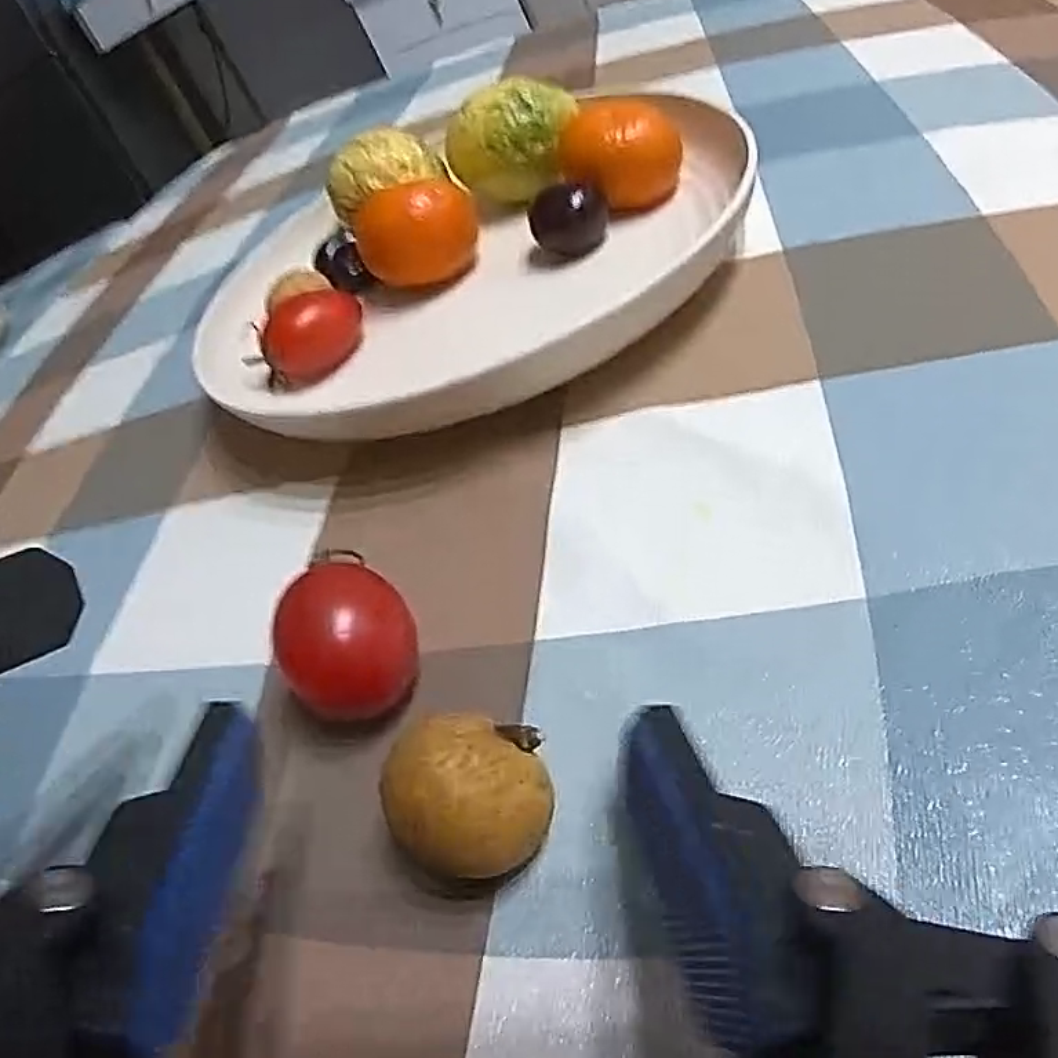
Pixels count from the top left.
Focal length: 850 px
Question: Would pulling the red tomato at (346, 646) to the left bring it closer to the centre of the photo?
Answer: no

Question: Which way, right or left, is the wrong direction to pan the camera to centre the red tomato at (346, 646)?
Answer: right

